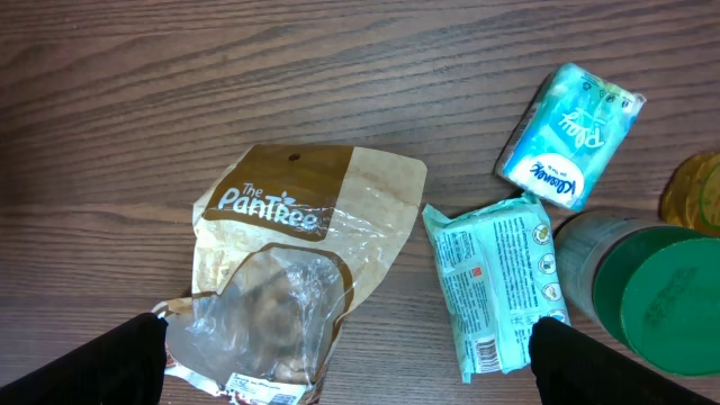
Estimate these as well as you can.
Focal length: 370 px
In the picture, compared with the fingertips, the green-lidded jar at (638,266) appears higher.
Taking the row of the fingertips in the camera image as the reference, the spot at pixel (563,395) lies below it.
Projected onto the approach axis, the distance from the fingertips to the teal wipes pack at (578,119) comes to 5in.
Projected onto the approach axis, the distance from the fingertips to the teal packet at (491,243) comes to 5in.
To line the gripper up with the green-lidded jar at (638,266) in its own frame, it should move 5in right and 1in down.
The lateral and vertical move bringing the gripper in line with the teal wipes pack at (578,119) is 5in right and 1in up.
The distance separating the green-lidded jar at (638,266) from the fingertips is 6in.
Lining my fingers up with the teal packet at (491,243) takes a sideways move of 3in right.
